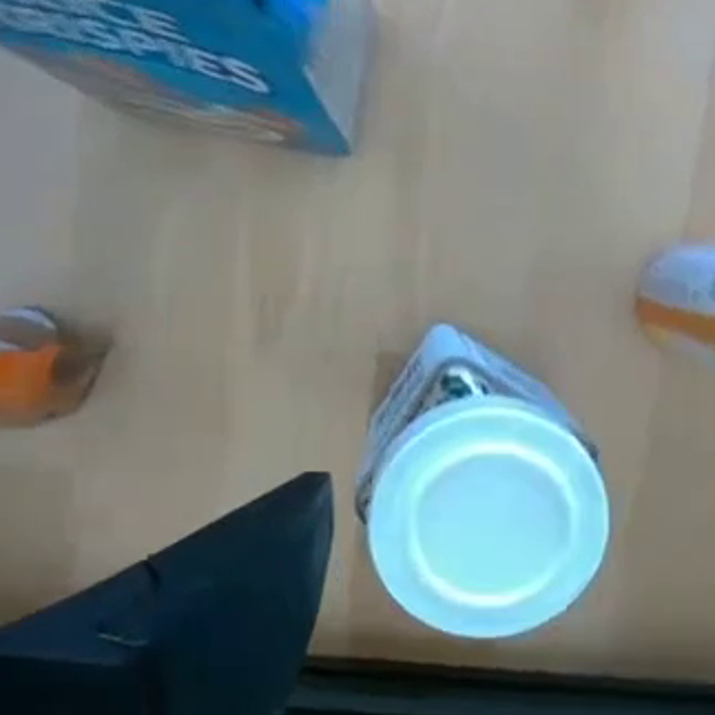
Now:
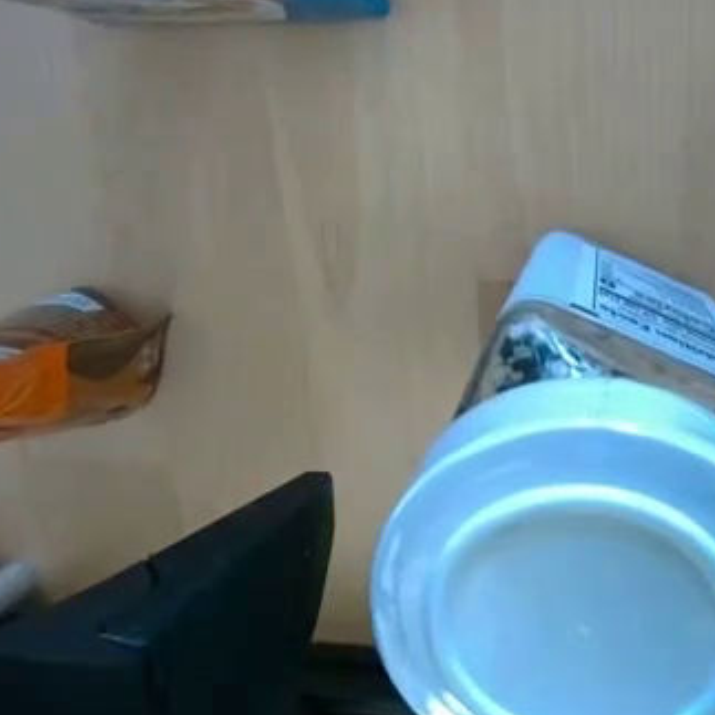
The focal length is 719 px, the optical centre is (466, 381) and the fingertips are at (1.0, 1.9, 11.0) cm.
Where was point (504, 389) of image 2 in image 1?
[444, 402]
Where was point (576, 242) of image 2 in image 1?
[459, 333]
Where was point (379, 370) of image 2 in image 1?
[287, 407]
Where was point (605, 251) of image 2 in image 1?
[476, 342]
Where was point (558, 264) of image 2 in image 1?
[458, 341]
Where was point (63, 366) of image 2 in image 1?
[47, 366]
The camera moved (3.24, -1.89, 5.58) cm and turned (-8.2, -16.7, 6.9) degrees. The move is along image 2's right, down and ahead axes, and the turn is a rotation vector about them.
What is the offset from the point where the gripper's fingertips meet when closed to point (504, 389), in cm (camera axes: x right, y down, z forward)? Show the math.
Same point in image 1: (444, 402)
Lens distortion: small
Without the rotation = (444, 402) rotated by (8.2, 16.7, -6.9) degrees = (655, 287)
Parallax in x = 655 - 504 = 151 px
Pixels from centre = 655 - 466 = 189 px
Depth = (focal length * move right - pixels from centre * move ahead) / parallax = (719 * 3.24 - 189 * 5.58) / 151 = (2329.56 - 1054.62) / 151 = 1274.94 / 151 = 8.4 cm
Right of the camera = (x - centre x) * depth / focal length = (504 - 466) * 8.4 / 719 = 0.4 cm
Down from the camera = (y - centre y) * depth / focal length = (389 - 381) * 8.4 / 719 = 0.1 cm
From the fingertips = (right, down, depth) - fingertips = (0.4, 0.1, 8.4) - (1.0, 1.9, 11.0) = (-0.6, -1.8, -2.6) cm
Between the fingers? no
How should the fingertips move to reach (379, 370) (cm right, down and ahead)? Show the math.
Same point in image 1: (287, 407)
Lens distortion: small
Without the rotation = (287, 407) rotated by (8.2, 16.7, -6.9) degrees = (498, 312)
Parallax in x = 498 - 379 = 119 px
Pixels from centre = 498 - 466 = 32 px
Depth = (focal length * move right - pixels from centre * move ahead) / parallax = (719 * 3.24 - 32 * 5.58) / 119 = (2329.56 - 178.56) / 119 = 2151 / 119 = 18.1 cm
Right of the camera = (x - centre x) * depth / focal length = (379 - 466) * 18.1 / 719 = -2.2 cm
Down from the camera = (y - centre y) * depth / focal length = (370 - 381) * 18.1 / 719 = -0.3 cm
From the fingertips = (right, down, depth) - fingertips = (-2.2, -0.3, 18.1) - (1.0, 1.9, 11.0) = (-3.2, -2.2, 7.1) cm
Between the fingers? no
